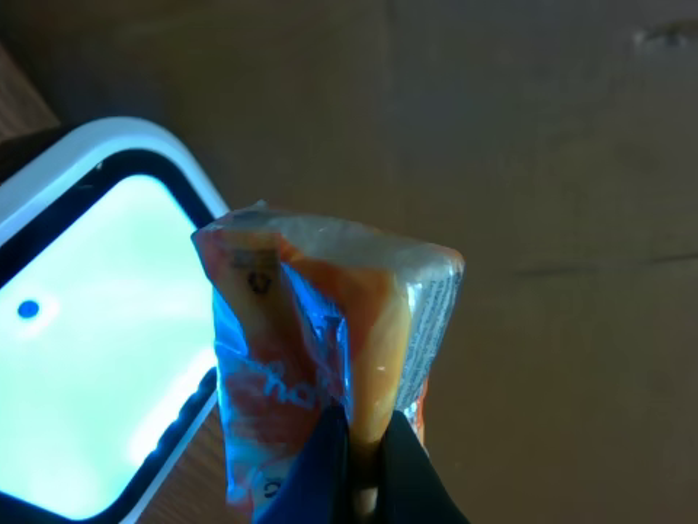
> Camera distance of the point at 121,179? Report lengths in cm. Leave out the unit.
11.0
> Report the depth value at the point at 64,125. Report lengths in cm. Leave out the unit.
19.5
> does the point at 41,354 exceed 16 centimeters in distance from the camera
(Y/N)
N
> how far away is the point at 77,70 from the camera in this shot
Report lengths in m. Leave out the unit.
0.183
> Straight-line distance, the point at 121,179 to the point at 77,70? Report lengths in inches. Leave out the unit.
4.1
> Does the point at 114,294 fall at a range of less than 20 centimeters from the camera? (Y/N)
Y
